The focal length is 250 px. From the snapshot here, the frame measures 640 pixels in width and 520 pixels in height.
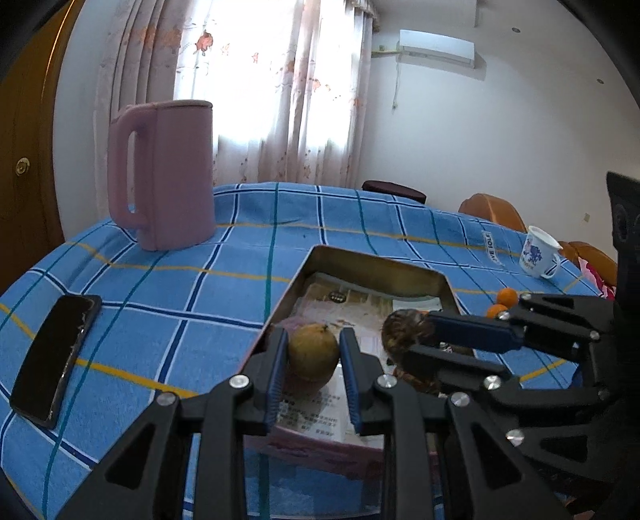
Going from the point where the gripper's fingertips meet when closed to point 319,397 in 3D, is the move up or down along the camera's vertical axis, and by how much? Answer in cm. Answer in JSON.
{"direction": "down", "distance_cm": 5.0}

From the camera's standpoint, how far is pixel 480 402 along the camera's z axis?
71mm

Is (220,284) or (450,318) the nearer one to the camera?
(450,318)

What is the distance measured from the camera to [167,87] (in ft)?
1.927

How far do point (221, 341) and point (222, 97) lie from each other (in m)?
1.127

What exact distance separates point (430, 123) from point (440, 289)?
8.308ft

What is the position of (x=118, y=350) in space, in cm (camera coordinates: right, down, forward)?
(-16.2, 6.4, 14.8)

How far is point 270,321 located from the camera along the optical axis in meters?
0.152

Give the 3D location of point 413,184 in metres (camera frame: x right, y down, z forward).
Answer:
(1.062, -0.939, 2.300)

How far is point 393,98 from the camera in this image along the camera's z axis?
197.7 centimetres

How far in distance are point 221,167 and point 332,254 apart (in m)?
1.060

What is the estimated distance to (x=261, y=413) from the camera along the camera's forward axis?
68 millimetres

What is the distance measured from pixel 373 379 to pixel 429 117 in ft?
8.908

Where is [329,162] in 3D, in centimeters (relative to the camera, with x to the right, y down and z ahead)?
(14.9, -98.6, 200.0)

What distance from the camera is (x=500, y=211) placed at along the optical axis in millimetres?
1149

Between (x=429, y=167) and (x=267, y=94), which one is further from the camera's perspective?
(x=429, y=167)

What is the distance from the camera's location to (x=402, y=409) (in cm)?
6.3

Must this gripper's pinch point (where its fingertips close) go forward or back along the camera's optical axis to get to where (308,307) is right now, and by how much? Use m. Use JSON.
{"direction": "forward", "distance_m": 0.106}

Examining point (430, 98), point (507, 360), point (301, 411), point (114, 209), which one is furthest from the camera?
point (430, 98)

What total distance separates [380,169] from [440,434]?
269.8cm

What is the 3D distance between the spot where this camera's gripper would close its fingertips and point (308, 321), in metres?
0.020

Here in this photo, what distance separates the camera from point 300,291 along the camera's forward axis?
0.251 metres

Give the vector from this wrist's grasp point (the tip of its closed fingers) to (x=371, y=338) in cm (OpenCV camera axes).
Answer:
(5.2, 2.3, 7.9)

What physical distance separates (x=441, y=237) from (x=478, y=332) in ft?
1.275

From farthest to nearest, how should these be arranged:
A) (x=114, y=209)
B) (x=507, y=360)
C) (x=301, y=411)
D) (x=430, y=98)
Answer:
(x=430, y=98) → (x=114, y=209) → (x=507, y=360) → (x=301, y=411)

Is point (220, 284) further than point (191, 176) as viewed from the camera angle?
No

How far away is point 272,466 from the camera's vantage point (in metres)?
0.105
